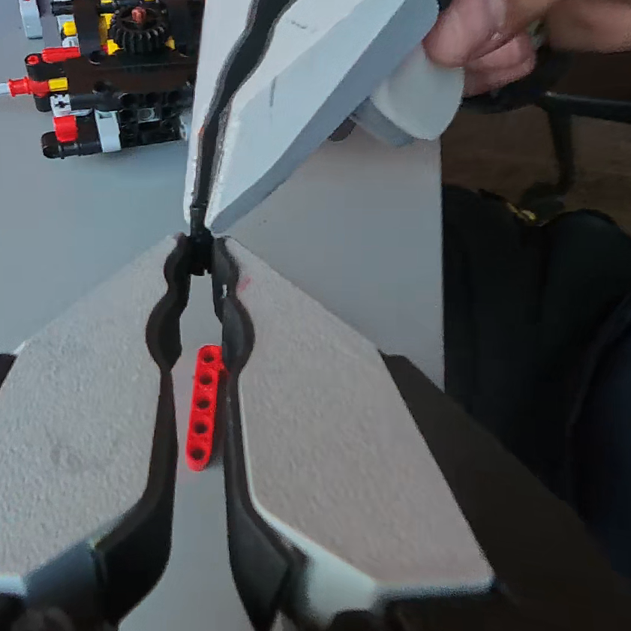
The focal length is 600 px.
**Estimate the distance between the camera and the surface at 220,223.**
The surface at 220,223 appears at a camera distance of 13cm.

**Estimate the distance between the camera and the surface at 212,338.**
The surface at 212,338 appears at a camera distance of 21cm.

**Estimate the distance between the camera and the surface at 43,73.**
The surface at 43,73 appears at a camera distance of 22cm.

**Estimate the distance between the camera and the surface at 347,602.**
The surface at 347,602 appears at a camera distance of 7cm.

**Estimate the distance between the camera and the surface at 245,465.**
The surface at 245,465 appears at a camera distance of 8cm.

